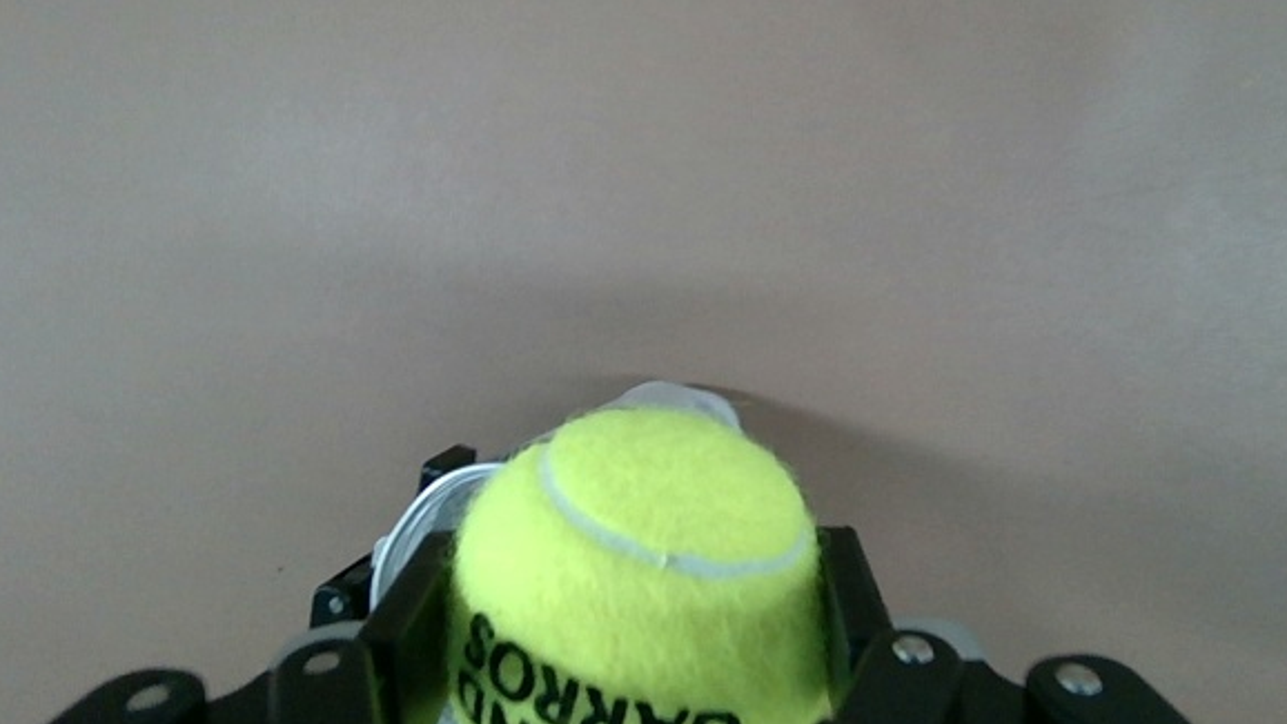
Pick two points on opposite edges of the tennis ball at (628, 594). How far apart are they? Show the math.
Physical size ≈ 5.5 cm
Edge pixels: (453, 594), (818, 594)
Size in pixels = 818 - 453 = 365 px
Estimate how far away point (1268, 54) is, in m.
0.366
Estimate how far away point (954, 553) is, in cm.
39.0
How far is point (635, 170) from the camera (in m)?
0.434
